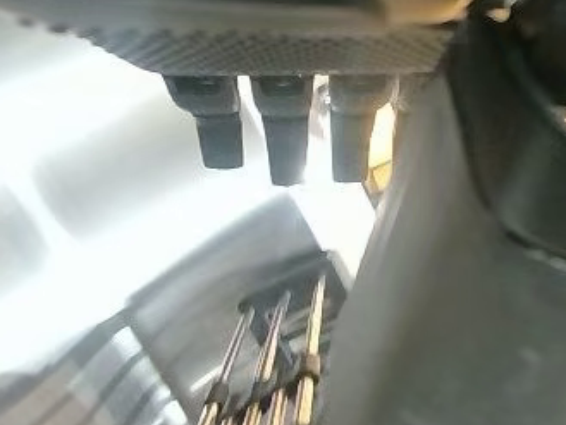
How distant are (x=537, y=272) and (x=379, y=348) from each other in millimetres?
24

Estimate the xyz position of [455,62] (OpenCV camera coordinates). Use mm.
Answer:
(19, -16, 55)

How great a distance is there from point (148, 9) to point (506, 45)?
0.04m

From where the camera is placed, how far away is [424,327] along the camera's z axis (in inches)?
2.33

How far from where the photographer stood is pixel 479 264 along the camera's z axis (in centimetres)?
5.2

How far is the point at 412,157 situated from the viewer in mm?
61

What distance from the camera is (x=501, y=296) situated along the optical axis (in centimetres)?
5.2

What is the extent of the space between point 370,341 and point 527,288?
2.3 centimetres

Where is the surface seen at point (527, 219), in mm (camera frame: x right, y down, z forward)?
(23, 1, 48)

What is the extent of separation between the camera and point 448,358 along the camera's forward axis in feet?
0.19

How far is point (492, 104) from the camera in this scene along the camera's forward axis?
0.05 m

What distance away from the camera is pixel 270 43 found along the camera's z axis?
80 mm

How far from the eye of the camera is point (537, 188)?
4.6cm

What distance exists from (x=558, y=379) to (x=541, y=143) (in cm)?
2.7

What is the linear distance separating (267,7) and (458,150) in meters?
0.03

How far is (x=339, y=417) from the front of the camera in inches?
2.95

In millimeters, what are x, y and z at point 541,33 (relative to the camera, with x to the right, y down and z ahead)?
(26, -18, 50)
